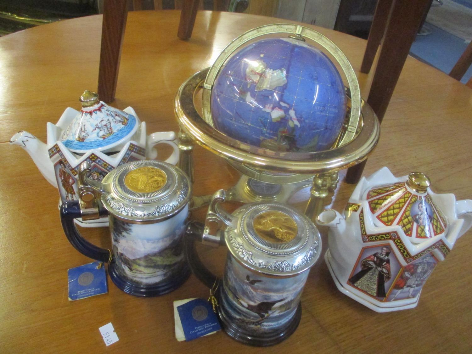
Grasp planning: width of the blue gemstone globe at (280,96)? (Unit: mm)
188

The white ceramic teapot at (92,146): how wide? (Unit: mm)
211

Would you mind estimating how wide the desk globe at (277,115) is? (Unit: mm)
291

